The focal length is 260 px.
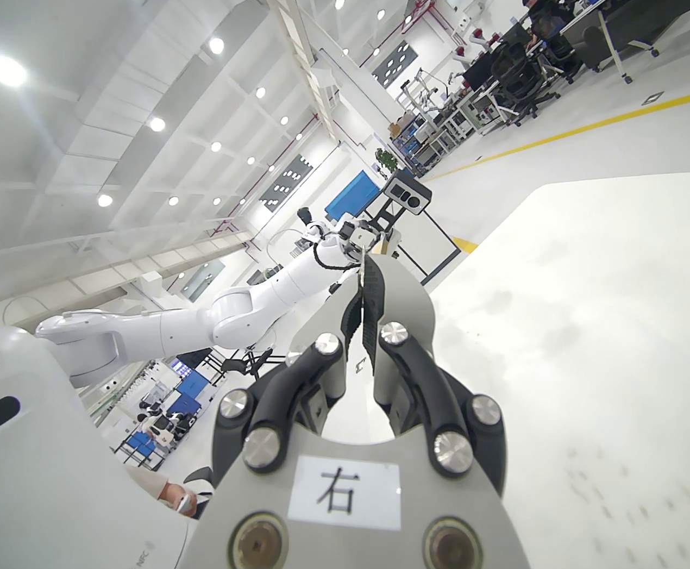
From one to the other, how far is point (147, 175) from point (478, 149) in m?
5.292

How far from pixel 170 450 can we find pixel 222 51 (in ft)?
20.089

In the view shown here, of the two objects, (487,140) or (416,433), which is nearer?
(416,433)

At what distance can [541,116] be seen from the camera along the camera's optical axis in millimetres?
2846

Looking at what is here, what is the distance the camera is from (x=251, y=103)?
4.458m

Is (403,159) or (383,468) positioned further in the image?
(403,159)

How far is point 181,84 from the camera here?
3.093 metres

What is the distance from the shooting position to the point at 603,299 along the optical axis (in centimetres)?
27.6

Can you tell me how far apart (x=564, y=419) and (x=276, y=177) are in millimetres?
6778

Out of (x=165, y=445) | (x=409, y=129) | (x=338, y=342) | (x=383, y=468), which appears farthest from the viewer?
(x=409, y=129)

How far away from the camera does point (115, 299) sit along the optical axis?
4610mm

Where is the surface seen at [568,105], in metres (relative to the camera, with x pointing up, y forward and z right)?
(1.854, 2.422, 2.334)

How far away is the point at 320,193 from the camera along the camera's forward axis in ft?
19.785

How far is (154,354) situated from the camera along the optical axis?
1.699 feet

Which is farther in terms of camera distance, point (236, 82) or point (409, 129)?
point (409, 129)

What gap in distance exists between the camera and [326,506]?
51 mm

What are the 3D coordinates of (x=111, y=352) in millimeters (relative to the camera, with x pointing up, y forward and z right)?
(-133, 482, -451)

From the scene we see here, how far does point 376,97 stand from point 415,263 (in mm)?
3987

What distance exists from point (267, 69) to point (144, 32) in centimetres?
221.6

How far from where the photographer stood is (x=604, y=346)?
0.803 feet

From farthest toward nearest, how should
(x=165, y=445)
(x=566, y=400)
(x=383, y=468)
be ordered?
(x=165, y=445) → (x=566, y=400) → (x=383, y=468)

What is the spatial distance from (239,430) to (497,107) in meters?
4.397

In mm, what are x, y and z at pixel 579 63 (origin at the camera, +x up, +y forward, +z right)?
(2629, 2668, 2816)
